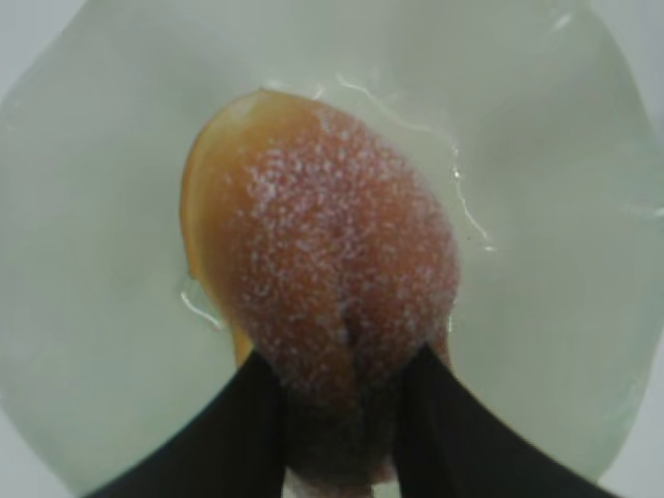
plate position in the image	x=550, y=208
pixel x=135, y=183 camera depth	186 mm
